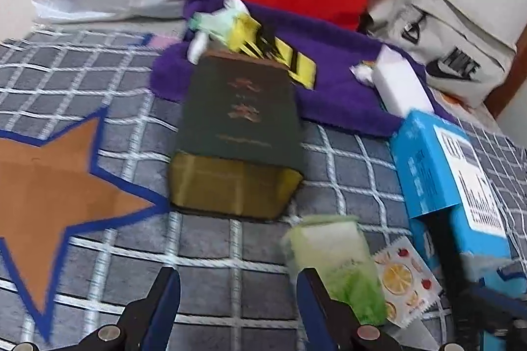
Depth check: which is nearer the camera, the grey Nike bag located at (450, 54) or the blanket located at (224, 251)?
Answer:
the blanket
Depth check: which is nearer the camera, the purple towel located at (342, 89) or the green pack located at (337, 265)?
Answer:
the green pack
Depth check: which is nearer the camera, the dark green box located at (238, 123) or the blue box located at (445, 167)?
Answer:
the dark green box
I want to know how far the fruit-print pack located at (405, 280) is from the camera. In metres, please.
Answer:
roughly 0.199 metres
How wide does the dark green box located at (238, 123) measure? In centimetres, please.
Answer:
roughly 7.6 centimetres
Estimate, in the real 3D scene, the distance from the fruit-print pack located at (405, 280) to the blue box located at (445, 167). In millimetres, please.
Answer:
roughly 103 millimetres
